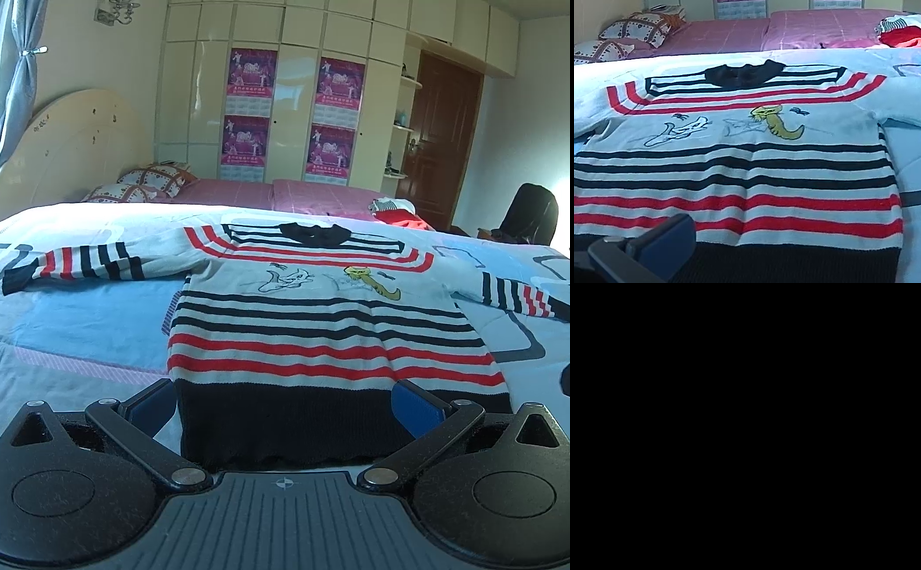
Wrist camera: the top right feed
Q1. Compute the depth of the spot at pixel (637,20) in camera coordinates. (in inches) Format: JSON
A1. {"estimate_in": 81.6}

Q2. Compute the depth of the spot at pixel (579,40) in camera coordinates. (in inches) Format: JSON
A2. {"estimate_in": 74.7}

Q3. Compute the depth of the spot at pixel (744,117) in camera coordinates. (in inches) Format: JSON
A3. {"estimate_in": 23.0}

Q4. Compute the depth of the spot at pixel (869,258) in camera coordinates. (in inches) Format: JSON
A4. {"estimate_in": 12.4}

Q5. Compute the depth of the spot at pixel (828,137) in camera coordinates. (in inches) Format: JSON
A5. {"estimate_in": 19.6}

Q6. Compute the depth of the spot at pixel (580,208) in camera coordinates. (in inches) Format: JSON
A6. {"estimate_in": 16.4}

